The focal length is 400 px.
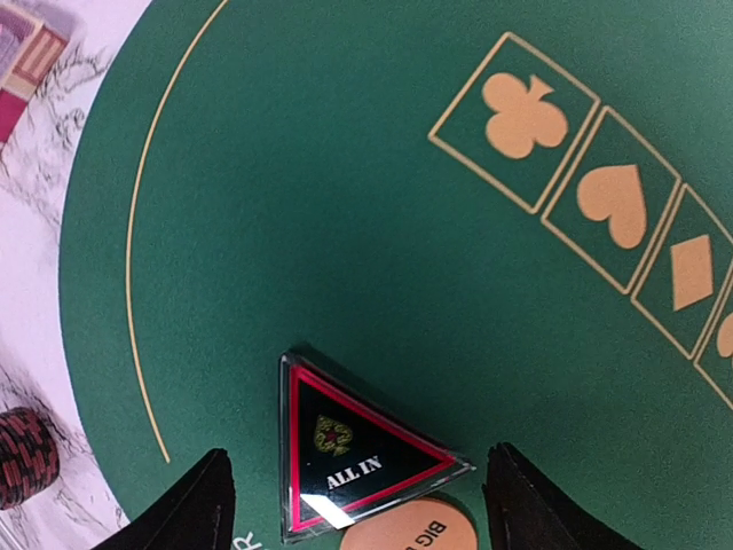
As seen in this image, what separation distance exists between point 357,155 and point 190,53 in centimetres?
7.8

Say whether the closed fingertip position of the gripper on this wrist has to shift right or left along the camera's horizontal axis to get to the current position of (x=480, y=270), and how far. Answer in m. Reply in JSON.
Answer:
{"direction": "right", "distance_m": 0.037}

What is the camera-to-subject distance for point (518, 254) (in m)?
0.118

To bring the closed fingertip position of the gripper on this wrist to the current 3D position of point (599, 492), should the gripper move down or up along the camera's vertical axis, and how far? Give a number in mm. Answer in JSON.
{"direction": "down", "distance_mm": 32}

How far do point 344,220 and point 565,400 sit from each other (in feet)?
0.311

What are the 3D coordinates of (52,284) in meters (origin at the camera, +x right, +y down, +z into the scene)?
(-0.124, 0.005, 0.128)

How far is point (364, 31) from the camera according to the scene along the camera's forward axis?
0.122 meters

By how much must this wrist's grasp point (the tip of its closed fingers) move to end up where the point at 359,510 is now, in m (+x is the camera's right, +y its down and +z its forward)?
(0.000, 0.026, 0.020)

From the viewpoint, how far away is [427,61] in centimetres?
12.0

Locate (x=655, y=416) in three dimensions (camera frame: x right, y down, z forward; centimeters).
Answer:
(11.4, 5.5, 11.4)

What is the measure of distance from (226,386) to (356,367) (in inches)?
1.72

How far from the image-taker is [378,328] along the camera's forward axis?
0.392 ft

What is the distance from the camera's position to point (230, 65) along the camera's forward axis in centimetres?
12.4

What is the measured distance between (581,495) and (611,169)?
12.0 centimetres

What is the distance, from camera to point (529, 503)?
67 millimetres

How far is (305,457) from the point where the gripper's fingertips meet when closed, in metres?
0.029

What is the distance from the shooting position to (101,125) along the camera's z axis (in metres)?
0.126

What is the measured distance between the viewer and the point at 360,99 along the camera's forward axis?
0.121 m

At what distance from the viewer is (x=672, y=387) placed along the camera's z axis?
0.372 feet

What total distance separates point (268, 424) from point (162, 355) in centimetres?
4.4

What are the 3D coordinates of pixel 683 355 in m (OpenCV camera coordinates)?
(0.126, 0.032, 0.114)

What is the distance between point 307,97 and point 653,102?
0.135 m
